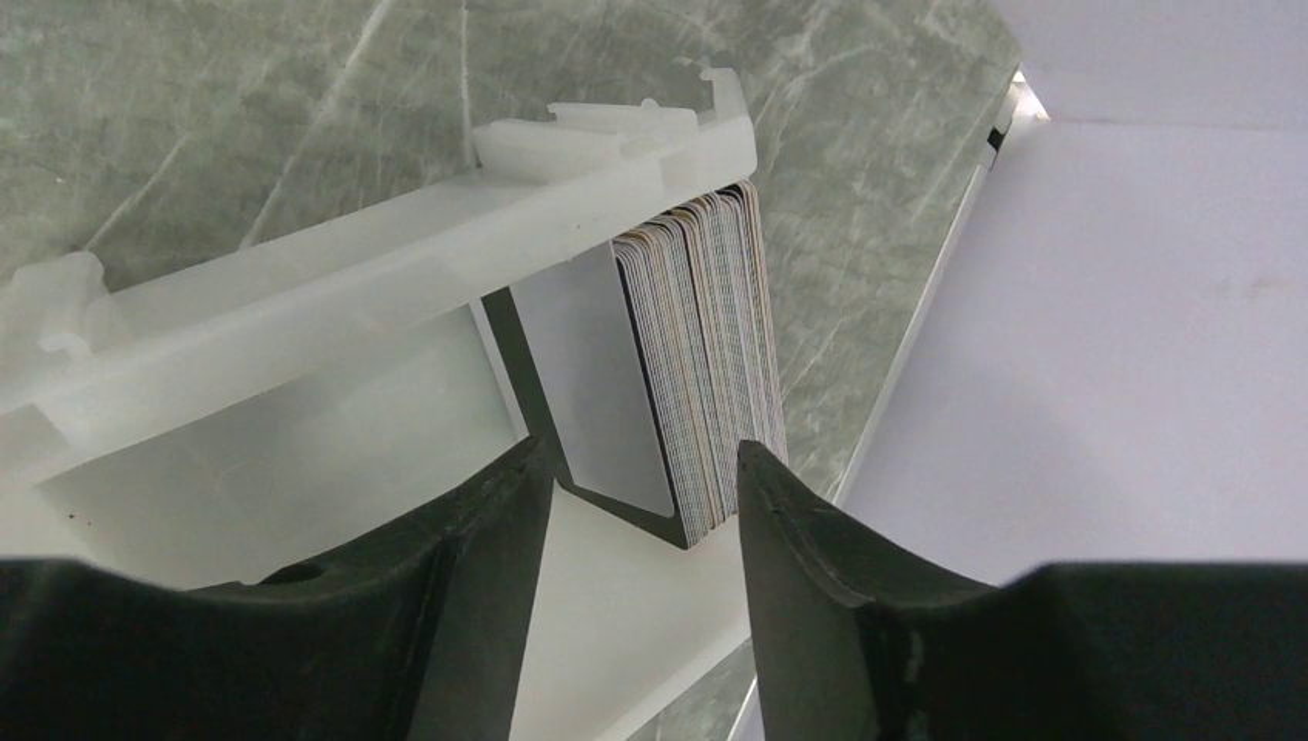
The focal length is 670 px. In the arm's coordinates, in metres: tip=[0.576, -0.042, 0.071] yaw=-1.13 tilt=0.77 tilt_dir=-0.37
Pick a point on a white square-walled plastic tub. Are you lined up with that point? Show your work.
White square-walled plastic tub: pixel (309, 309)
Where the gripper would land if lowered straight down: (598, 421)
Error right in the picture ≈ -0.061 m
Error up in the picture ≈ 0.048 m
Picture right, in the arm's axes = (cos(yaw), sin(yaw)) = (cos(-1.13), sin(-1.13)) = (0.427, -0.904)
Picture up, in the arm's axes = (-sin(yaw), cos(yaw)) = (0.904, 0.427)
Move = error right × picture right + error up × picture up = -0.061 × (0.427, -0.904) + 0.048 × (0.904, 0.427) = (0.017, 0.076) m
New position = tip + move = (0.576, -0.042) + (0.017, 0.076) = (0.593, 0.034) m
Distance to move = √(0.017² + 0.076²) = 0.078 m
Lined up (within 0.02 m)? 0.078 ≥ 0.02, so no
